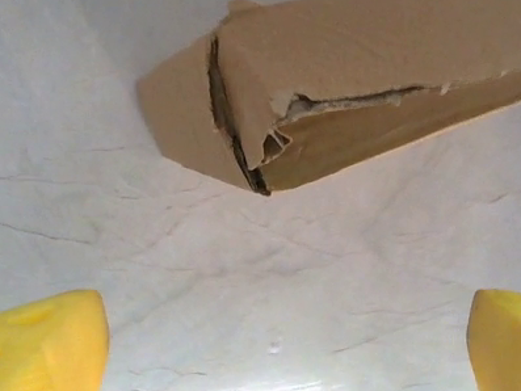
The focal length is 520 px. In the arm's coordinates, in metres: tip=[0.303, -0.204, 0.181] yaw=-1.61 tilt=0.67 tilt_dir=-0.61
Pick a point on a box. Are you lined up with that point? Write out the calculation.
Box: at (435, 57)
Where the gripper would land if lowered vertically: (151, 231)
Offset right in the picture ≈ 0.040 m
Offset up in the picture ≈ 0.052 m
Picture right, in the arm's axes = (cos(yaw), sin(yaw)) = (cos(-1.61), sin(-1.61)) = (-0.039, -0.999)
Picture up, in the arm's axes = (-sin(yaw), cos(yaw)) = (0.999, -0.039)
Move = offset right × picture right + offset up × picture up = 0.040 × (-0.039, -0.999) + 0.052 × (0.999, -0.039) = (0.050, -0.042) m
Goal = tip + move = (0.303, -0.204) + (0.050, -0.042) = (0.353, -0.246) m
Distance to move = √(0.050² + (-0.042)²) = 0.065 m
Lined up (within 0.02 m)? 0.065 ≥ 0.02, so no
